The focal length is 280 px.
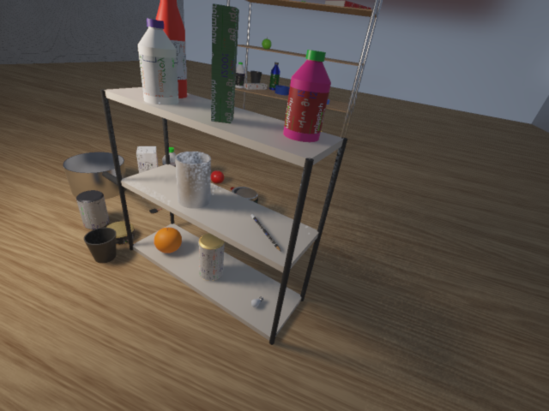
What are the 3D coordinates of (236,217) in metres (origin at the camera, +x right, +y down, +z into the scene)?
(-0.090, 0.027, 0.652)

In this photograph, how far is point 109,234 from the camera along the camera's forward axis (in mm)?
809

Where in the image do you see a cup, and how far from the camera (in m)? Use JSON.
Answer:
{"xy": [104, 249], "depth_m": 0.759}

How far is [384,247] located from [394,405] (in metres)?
0.546

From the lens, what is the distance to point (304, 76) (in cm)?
43.3

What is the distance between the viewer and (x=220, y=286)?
0.754 m

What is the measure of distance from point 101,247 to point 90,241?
6.2 cm

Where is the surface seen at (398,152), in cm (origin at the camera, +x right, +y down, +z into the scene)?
(91.3, -38.9, 204.3)

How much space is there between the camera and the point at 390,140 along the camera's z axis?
90.46 inches

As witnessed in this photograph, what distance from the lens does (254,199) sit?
1014mm

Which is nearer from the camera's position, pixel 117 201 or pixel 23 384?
pixel 23 384

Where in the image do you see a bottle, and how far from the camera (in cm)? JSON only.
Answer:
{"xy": [307, 99], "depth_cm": 44.4}

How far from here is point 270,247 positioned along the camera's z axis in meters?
0.575

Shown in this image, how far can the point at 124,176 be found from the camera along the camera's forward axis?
1109 mm

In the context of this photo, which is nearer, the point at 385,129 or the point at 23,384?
the point at 23,384

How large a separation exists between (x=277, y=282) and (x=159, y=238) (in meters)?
0.359

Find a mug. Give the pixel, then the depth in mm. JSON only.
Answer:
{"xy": [193, 179], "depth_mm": 619}

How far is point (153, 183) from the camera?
0.735 metres

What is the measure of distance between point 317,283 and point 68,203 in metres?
0.929

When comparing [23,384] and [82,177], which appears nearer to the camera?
[23,384]

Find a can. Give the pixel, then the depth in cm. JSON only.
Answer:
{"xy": [93, 209], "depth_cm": 86.6}
